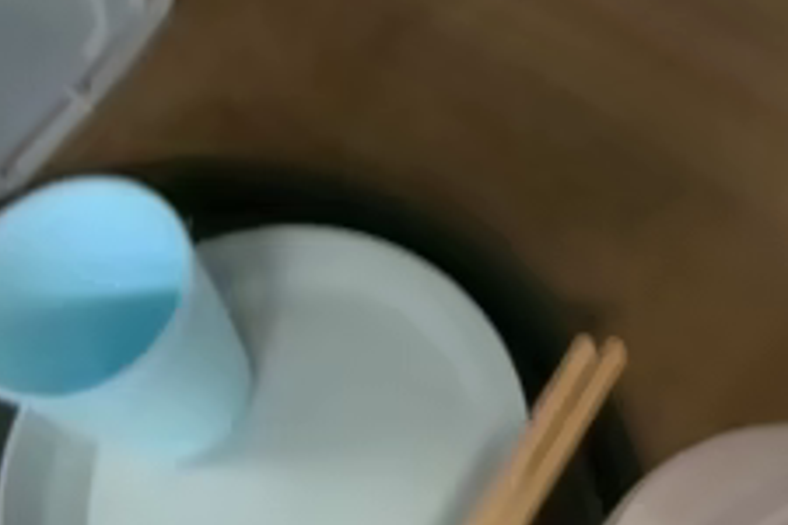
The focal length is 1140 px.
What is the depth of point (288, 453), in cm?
40.9
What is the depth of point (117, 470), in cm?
41.2
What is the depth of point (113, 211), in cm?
36.4
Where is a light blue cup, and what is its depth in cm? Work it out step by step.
Pixel: (89, 323)
Opposite edges: (25, 201), (152, 455)
Size in the image = sqrt((152 - 25)^2 + (455 - 201)^2) = 284 px
True size: about 9.1 cm
Depth = focal length * true size / size in the image = 1140 * 9.1 / 284 = 36.5 cm
